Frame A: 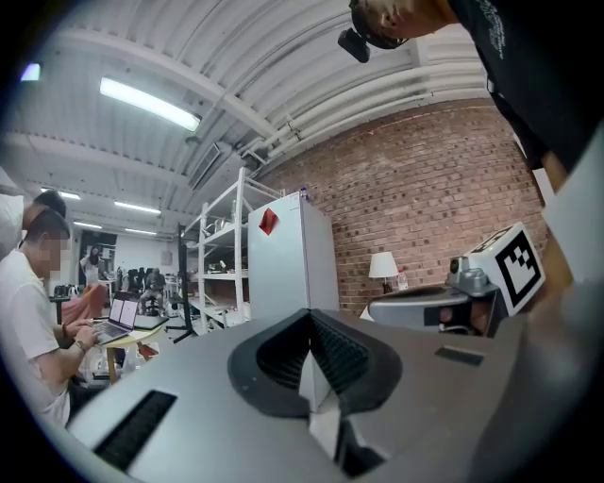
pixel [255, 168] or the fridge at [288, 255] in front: fridge at [288, 255]
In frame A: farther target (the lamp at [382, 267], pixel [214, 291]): pixel [214, 291]
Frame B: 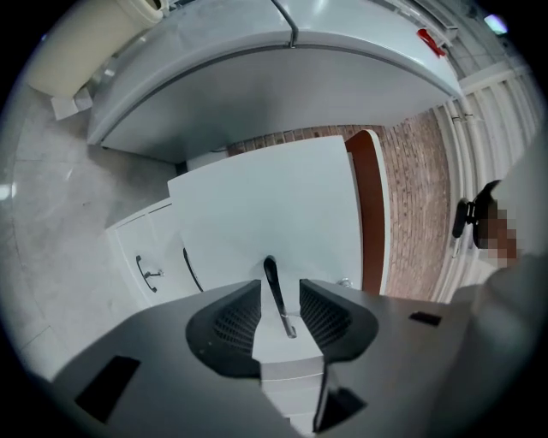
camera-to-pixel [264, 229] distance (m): 0.12
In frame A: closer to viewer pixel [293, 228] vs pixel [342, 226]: pixel [293, 228]
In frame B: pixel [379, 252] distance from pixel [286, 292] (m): 0.18
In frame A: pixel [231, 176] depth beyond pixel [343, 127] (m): 0.73
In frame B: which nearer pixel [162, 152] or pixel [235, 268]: pixel [235, 268]
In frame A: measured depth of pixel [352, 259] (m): 1.21
